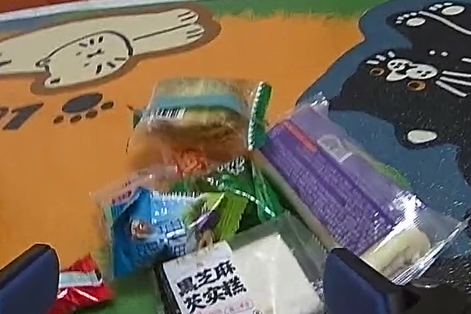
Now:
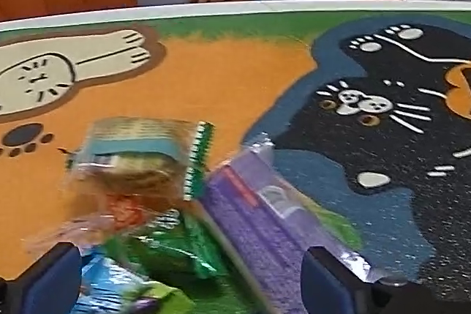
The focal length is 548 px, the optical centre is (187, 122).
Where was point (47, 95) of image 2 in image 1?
[104, 68]
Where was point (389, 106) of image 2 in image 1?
[434, 73]
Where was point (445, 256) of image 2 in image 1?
out of view
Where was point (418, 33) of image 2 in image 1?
[460, 9]
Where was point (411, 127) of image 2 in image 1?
[455, 92]
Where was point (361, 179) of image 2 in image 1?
[410, 136]
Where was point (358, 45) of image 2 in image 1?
[403, 21]
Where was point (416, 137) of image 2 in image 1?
[460, 100]
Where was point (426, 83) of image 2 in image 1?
[469, 54]
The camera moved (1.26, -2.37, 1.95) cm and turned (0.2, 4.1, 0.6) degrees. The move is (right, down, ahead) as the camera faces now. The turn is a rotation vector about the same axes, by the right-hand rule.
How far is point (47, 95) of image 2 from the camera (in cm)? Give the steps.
In image 1: (104, 68)
Lens distortion: small
Corrected for the turn = (104, 68) rotated by (-0.2, -4.1, -0.6) degrees = (63, 70)
Shift in y = 70 - 95 = -25 px
Pixels from centre = 70 - 122 = -52 px
Depth = (focal length * move down - pixels from centre * move ahead) / shift = (548 * (-2.37) - (-52) * 1.95) / (-25) = (-1298.76 - (-101.4)) / (-25) = -1197.36 / (-25) = 47.9 cm
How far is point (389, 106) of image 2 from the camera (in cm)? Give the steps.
In image 1: (434, 73)
Lens distortion: too large to triangulate
Depth ≈ 34.4 cm
